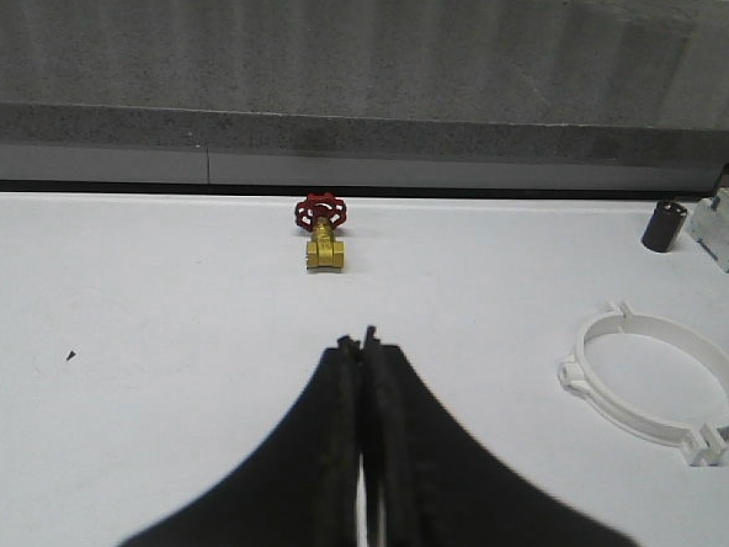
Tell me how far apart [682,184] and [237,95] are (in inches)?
20.68

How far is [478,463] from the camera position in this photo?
0.078m

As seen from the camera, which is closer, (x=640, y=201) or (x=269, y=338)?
(x=269, y=338)

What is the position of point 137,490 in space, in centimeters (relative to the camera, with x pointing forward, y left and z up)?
(37.6, 13.9, -13.2)

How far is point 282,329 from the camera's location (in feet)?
1.637

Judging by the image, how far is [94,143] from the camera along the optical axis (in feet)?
1.951

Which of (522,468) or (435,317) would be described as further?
(435,317)

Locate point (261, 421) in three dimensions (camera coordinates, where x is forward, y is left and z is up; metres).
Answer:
(0.425, 0.071, -0.103)

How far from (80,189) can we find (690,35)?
1011 mm

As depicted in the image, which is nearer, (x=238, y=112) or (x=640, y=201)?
(x=238, y=112)

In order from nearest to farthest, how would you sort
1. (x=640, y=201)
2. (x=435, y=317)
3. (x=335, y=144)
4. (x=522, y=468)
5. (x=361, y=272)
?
(x=522, y=468) → (x=435, y=317) → (x=361, y=272) → (x=335, y=144) → (x=640, y=201)

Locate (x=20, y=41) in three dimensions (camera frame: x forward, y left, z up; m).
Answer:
(0.687, 0.397, 0.268)

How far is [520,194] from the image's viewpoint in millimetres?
703

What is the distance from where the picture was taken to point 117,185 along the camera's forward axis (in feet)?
2.088

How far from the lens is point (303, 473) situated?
0.075m

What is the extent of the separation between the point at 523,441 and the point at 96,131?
479mm

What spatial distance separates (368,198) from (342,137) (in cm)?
8.2

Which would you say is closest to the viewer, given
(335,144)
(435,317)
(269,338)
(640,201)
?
(269,338)

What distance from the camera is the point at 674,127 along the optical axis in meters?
0.676

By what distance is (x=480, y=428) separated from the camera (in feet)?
1.436

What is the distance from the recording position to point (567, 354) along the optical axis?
0.505 m

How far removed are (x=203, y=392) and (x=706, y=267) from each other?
0.502 meters

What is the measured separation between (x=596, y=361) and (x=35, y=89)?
0.578 metres
